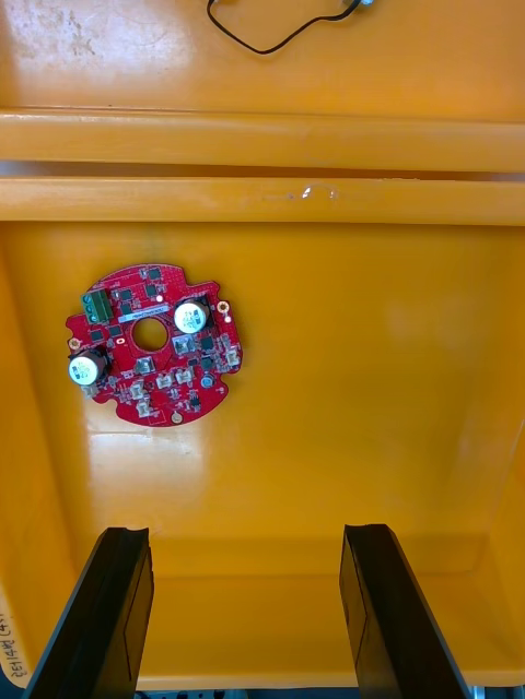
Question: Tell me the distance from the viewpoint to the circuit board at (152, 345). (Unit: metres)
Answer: Roughly 0.234 metres from the viewpoint.

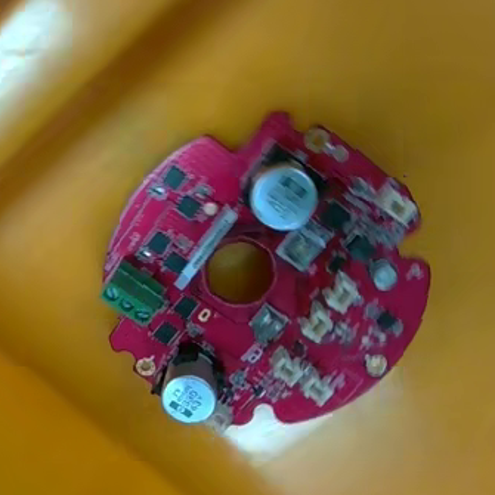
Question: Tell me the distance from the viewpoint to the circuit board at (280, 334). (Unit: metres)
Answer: Roughly 0.169 metres from the viewpoint.

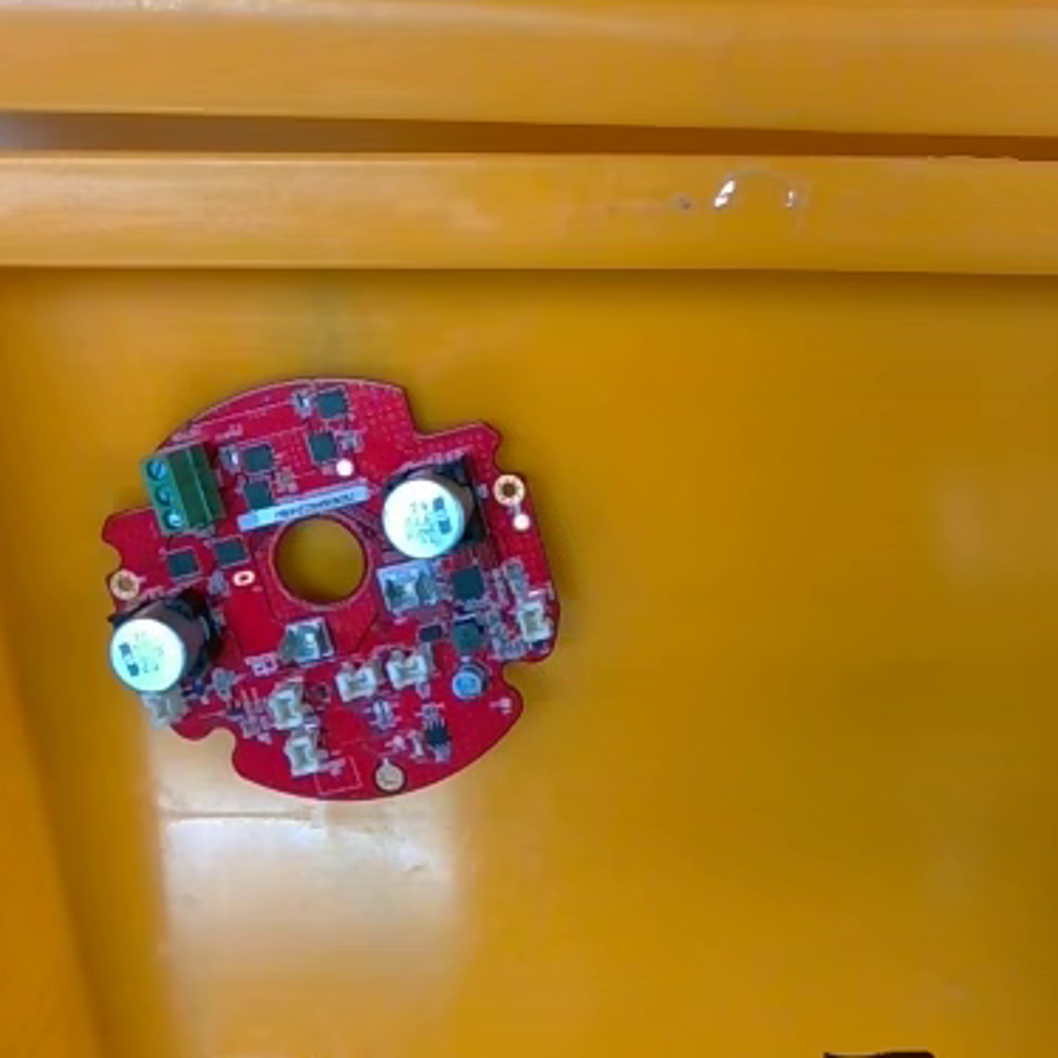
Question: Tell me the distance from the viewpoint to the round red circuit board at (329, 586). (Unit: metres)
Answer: Roughly 0.234 metres from the viewpoint.

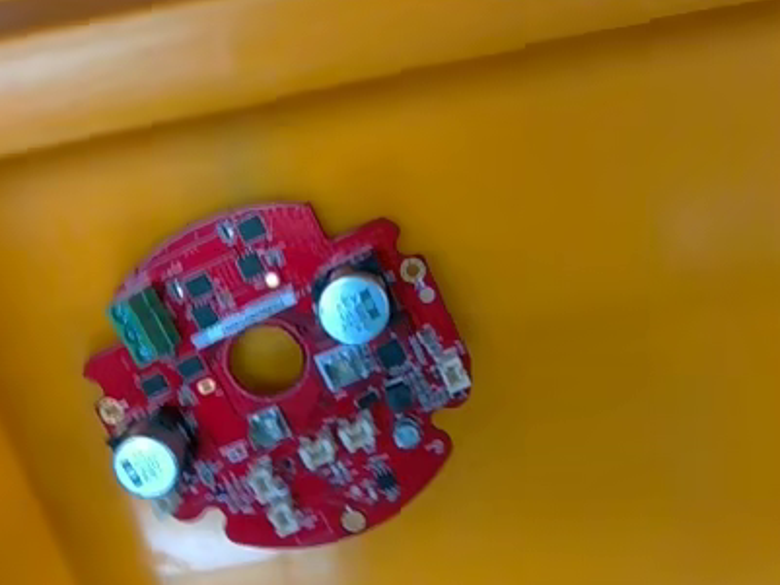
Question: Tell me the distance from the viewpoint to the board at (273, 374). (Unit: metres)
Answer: Roughly 0.193 metres from the viewpoint.

